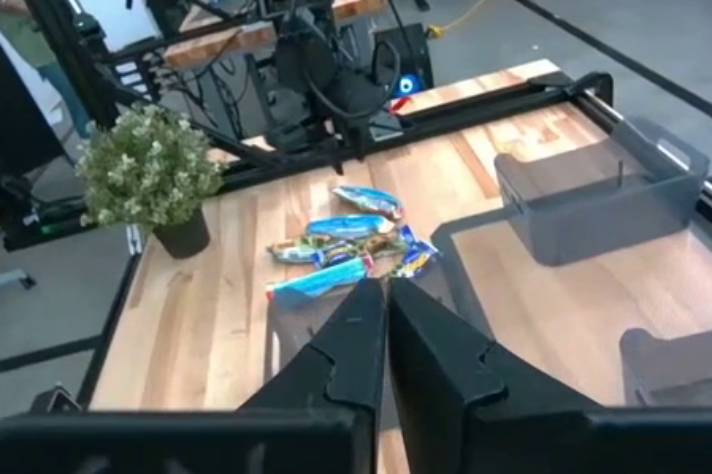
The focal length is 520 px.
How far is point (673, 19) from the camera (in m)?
2.96
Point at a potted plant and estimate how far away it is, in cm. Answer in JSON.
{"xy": [151, 175], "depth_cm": 62.9}
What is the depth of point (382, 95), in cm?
60.3
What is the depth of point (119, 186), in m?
0.65
